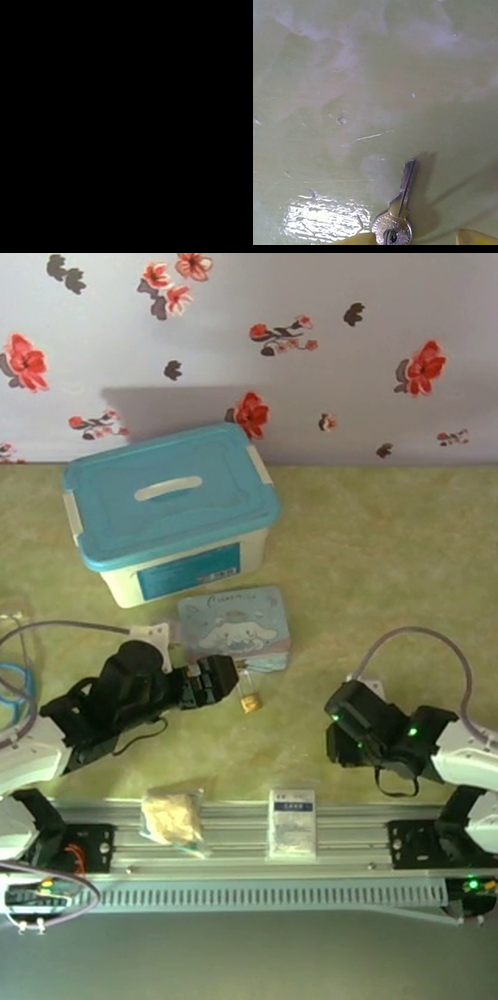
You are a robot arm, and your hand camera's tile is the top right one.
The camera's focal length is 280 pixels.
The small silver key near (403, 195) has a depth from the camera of 0.10 metres.
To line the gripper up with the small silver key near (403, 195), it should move 0.00 metres to the left and 0.01 metres up.
